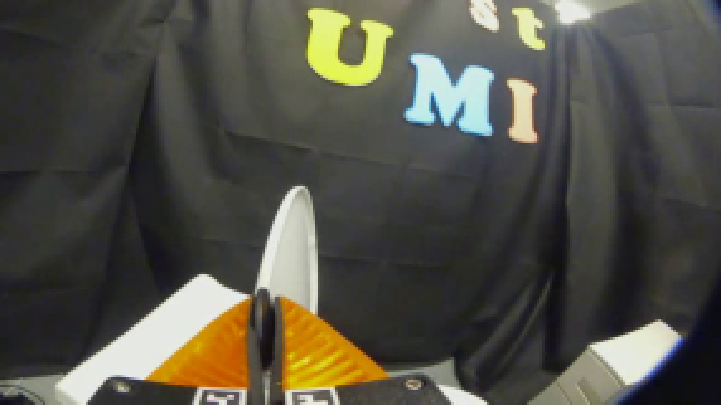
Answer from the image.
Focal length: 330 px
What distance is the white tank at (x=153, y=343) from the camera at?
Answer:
270 millimeters
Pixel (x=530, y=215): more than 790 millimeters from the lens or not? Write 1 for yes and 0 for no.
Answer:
1
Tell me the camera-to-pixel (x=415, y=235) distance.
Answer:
1180 millimeters
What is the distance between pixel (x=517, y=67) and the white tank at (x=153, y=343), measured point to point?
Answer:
1574 millimeters
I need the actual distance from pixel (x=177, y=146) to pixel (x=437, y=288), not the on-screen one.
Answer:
1100 millimeters
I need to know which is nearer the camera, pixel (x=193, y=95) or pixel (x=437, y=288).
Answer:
pixel (x=193, y=95)
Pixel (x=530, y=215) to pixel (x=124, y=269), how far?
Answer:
1553 millimeters
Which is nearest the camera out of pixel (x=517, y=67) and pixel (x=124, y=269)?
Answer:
pixel (x=124, y=269)
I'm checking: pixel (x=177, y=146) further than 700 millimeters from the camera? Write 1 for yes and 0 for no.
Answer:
1
